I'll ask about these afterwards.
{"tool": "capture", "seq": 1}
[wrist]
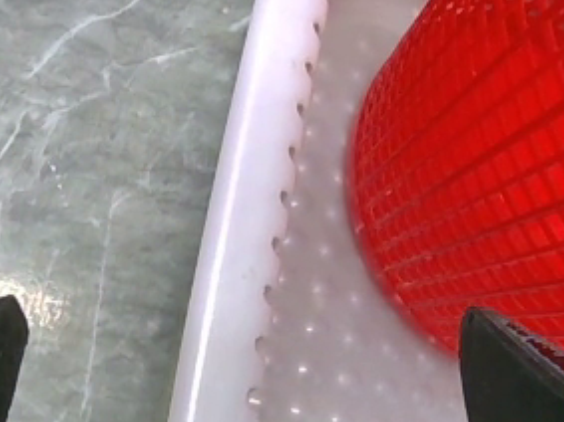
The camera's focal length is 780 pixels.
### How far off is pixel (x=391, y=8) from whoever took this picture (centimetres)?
39.1

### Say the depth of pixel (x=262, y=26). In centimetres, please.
19.6

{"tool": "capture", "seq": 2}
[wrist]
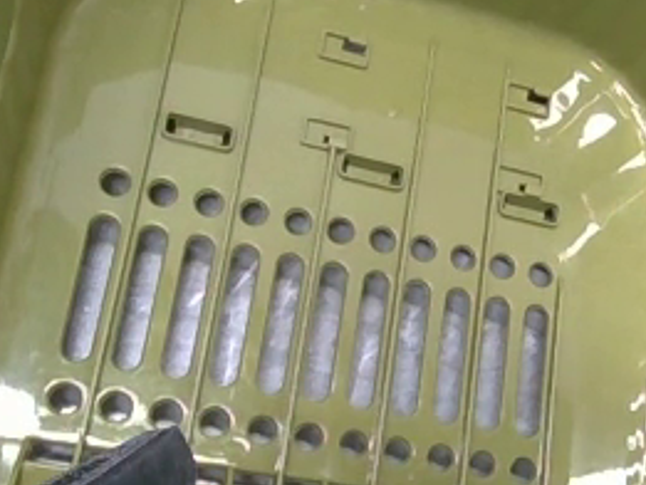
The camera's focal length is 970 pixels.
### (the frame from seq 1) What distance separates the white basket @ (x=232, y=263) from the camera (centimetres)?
17.7

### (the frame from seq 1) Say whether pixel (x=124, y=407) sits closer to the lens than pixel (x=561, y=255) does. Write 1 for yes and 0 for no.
0

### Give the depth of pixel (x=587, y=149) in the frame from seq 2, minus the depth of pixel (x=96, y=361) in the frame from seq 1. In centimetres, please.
5.8

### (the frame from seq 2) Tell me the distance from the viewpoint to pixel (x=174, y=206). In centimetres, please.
35.5

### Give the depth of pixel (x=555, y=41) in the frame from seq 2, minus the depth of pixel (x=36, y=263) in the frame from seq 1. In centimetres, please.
6.3

